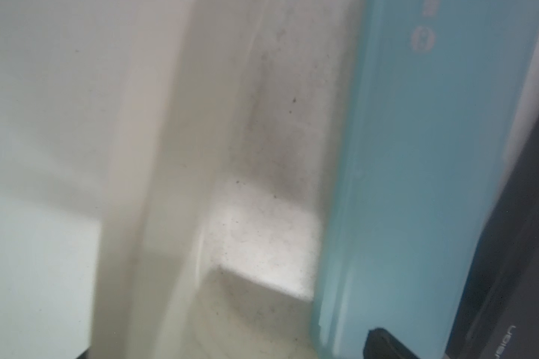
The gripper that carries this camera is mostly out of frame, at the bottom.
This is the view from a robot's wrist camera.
**Question:** teleop check: sideways distance from claw to the light blue case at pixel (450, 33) (m)? Count right as positive.
**Answer:** 0.093

**Question:** How far must you still advance to be level with the light blue case (m)?
**Answer:** 0.073

**Question:** Looking at the wrist camera feed, what's the up/down separation between the light blue case and the gripper's pointing line (m)? Count up as positive.
**Answer:** 0.100

